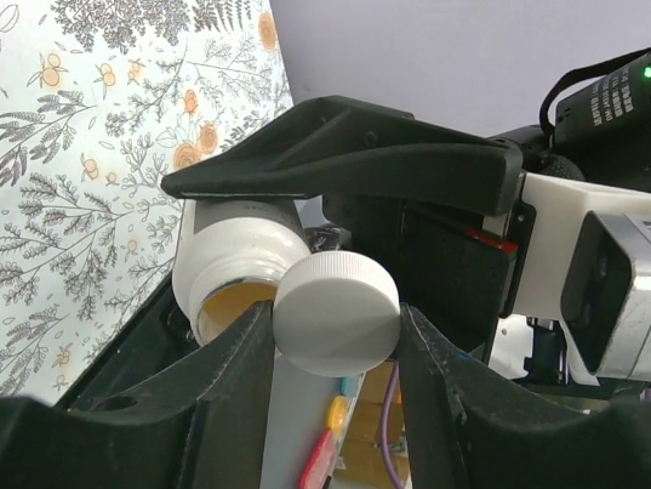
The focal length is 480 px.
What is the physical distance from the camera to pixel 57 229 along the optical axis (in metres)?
0.312

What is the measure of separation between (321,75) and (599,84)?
1.536 ft

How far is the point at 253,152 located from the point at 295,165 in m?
0.020

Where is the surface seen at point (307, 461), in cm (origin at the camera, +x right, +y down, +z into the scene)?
(-2.8, 33.8, 73.2)

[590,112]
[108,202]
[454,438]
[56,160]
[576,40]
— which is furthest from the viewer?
[576,40]

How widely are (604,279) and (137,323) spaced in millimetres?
342

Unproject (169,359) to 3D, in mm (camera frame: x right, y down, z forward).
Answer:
(-138, 102, 420)

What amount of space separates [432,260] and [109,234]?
10.14 inches

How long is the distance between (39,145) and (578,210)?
0.301m

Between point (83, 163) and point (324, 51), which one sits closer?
point (83, 163)

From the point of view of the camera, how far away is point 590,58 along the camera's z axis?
51.2 centimetres

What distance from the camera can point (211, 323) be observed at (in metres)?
0.148

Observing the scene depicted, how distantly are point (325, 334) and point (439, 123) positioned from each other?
536 millimetres

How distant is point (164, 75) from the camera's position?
1.306ft

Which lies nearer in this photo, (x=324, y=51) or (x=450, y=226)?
(x=450, y=226)

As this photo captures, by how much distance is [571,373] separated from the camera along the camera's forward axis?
44.8 centimetres

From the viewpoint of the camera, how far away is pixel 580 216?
0.159 metres

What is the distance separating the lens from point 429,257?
0.195m

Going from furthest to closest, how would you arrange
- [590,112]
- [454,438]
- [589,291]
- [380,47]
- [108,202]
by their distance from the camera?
1. [380,47]
2. [108,202]
3. [590,112]
4. [589,291]
5. [454,438]

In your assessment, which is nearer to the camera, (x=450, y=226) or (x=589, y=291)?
(x=589, y=291)

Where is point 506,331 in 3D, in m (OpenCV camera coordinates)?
(0.180, 0.087, 0.466)

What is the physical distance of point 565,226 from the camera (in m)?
0.163

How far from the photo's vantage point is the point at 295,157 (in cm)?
18.2
